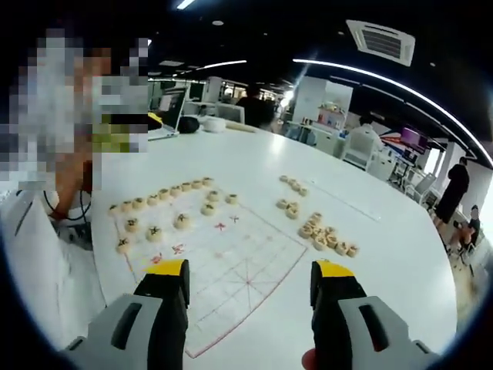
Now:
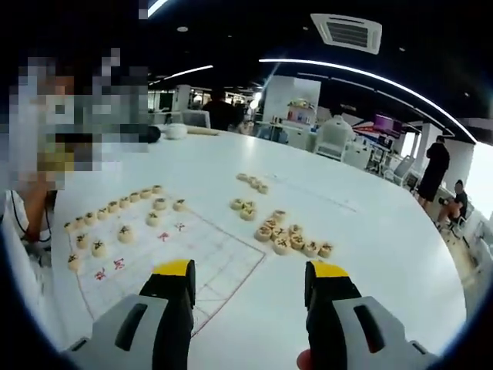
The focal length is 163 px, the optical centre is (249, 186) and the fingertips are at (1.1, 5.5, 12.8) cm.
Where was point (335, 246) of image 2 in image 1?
[360, 248]
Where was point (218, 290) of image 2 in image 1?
[271, 275]
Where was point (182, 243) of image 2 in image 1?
[238, 234]
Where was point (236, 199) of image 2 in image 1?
[282, 199]
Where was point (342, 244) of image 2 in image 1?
[366, 247]
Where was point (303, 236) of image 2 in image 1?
[336, 236]
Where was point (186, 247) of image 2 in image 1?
[242, 238]
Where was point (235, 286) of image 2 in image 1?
[284, 272]
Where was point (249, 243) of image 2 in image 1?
[295, 238]
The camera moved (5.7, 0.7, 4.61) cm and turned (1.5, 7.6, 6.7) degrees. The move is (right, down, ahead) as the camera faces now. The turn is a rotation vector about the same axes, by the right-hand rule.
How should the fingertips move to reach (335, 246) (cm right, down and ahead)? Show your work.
In image 1: (360, 248)
Lens distortion: too large to triangulate
Depth by eye ~ 25.0 cm
Right of the camera ~ 15.6 cm
Down from the camera ~ 10.9 cm
From the fingertips = (right, down, depth) - fingertips = (15.6, 10.9, 25.0) - (1.1, 5.5, 12.8) = (14.5, 5.4, 12.2) cm
Is that point where the fingertips would close? no
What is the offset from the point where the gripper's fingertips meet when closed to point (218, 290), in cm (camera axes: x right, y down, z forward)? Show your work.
In image 1: (271, 275)
Lens distortion: too large to triangulate
Depth by eye ~ 16.3 cm
Right of the camera ~ -3.8 cm
Down from the camera ~ 12.4 cm
From the fingertips = (right, down, depth) - fingertips = (-3.8, 12.4, 16.3) - (1.1, 5.5, 12.8) = (-4.9, 6.9, 3.5) cm
Is that point where the fingertips would close? no
